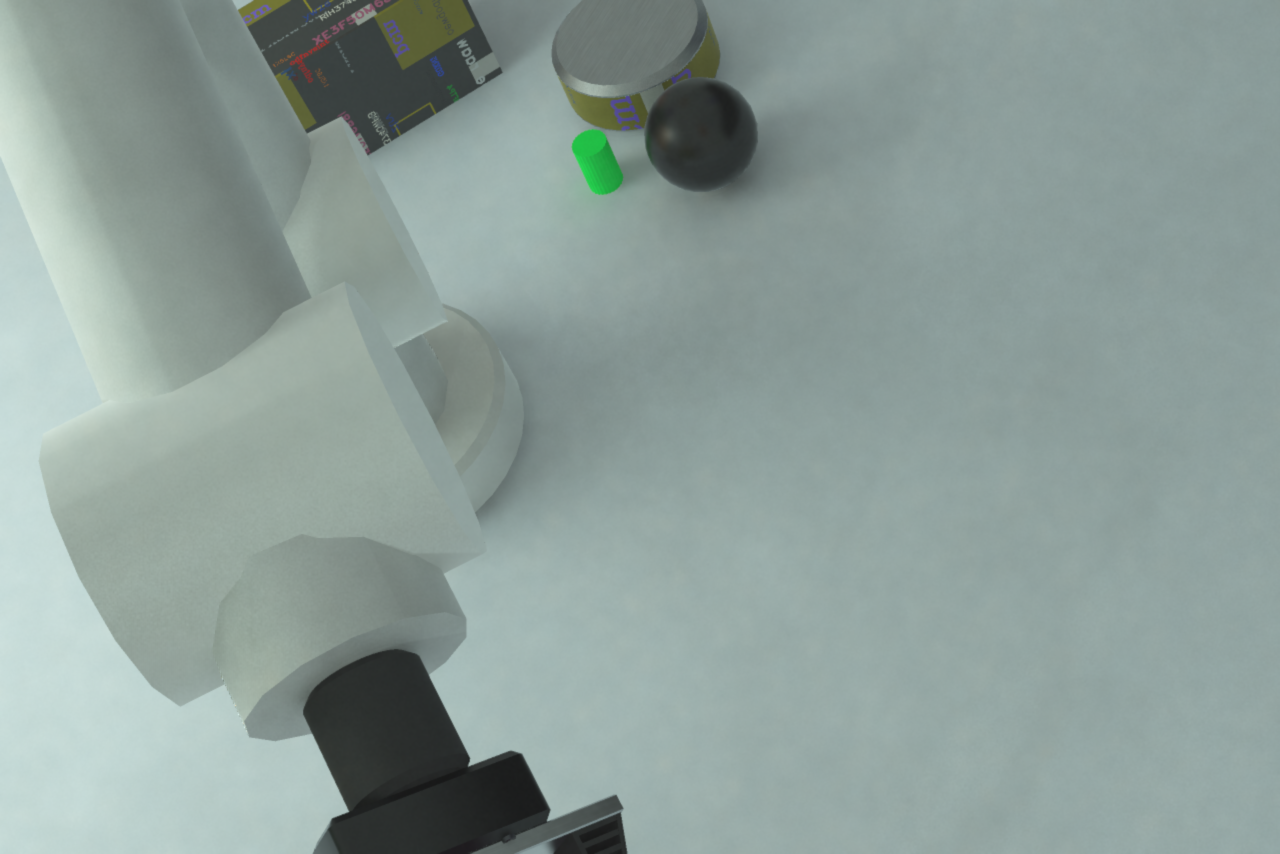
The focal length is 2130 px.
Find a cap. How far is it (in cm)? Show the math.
Position in the image: (597, 162)
Opposite edges: (584, 132), (610, 191)
Size in the image = sqrt((610 - 584)**2 + (191 - 132)**2) = 64 px
Real size ~ 3.4 cm
Depth = focal length * real size / size in the image = 2130 * 3.4 / 64 = 113.2 cm
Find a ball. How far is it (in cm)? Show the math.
Position in the image: (701, 134)
Opposite edges: (701, 77), (701, 191)
Size in the image = 191 - 77 = 114 px
Real size ~ 5.5 cm
Depth = focal length * real size / size in the image = 2130 * 5.5 / 114 = 102.8 cm
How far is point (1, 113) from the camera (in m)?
0.700
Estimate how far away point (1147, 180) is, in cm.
100.1
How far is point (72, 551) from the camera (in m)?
0.645
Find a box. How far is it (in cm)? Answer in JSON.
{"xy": [371, 60], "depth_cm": 112.2}
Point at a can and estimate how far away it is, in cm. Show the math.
Position in the image: (630, 56)
Opposite edges: (554, 66), (718, 66)
Size in the image = 718 - 554 = 164 px
Real size ~ 8.5 cm
Depth = focal length * real size / size in the image = 2130 * 8.5 / 164 = 110.4 cm
